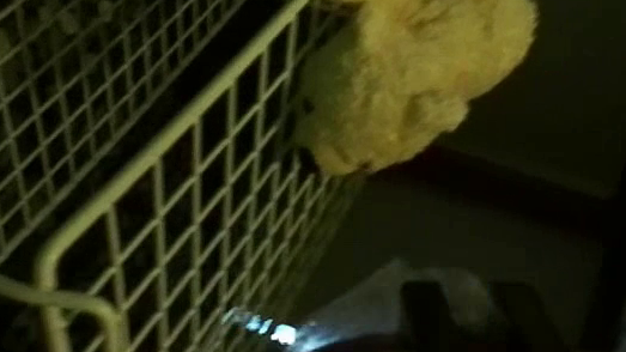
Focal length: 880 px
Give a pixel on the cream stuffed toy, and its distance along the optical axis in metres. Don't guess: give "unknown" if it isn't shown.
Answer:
<417, 41>, 0.42 m
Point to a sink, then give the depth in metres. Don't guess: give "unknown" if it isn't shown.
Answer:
unknown
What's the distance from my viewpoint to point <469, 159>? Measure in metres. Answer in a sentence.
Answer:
I'd estimate 2.00 m.
